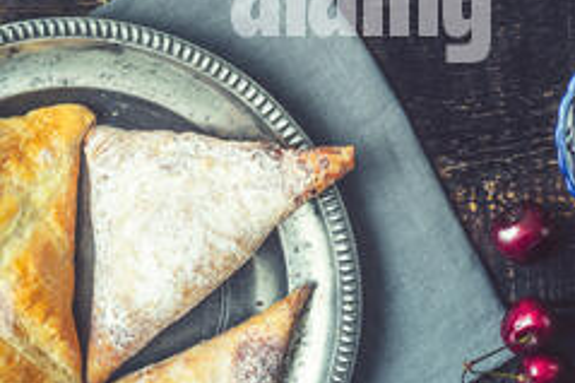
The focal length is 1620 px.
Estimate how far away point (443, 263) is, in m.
0.675
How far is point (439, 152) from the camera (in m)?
0.681
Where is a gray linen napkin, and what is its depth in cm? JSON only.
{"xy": [381, 189], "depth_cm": 67.6}
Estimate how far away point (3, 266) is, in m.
0.631
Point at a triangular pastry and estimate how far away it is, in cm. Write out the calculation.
Pixel: (181, 225)
Opposite edges: (87, 345), (350, 148)
Size in the image = √((350 - 87)² + (345 - 148)²) = 329 px
Physical size ≈ 13.0 cm
Distance from the camera = focal length × physical size / size in the image = 1620 × 13.0 / 329 = 64.0 cm
